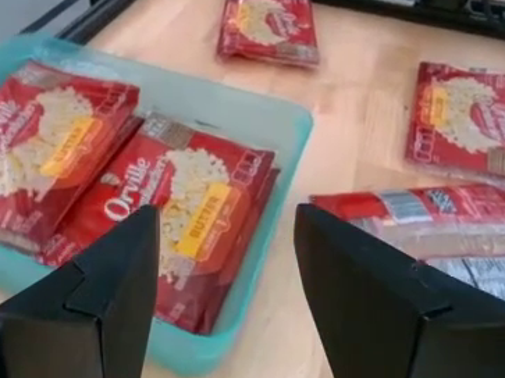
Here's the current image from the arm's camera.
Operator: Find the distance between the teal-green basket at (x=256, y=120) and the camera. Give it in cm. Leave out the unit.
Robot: 33.6
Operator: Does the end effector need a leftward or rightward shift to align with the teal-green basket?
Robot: right
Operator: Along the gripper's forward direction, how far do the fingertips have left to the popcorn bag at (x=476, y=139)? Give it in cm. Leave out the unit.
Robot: 26.3
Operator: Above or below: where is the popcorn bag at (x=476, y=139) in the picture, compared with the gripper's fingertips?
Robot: above
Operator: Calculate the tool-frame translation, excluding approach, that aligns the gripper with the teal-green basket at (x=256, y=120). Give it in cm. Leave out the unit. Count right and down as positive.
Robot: [4.1, 3.6]
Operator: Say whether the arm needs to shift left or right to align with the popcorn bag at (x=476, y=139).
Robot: right
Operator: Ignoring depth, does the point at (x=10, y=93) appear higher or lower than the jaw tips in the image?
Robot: higher
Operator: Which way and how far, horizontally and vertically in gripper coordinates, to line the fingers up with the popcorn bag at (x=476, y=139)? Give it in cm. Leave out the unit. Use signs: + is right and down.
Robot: [23.3, 6.3]
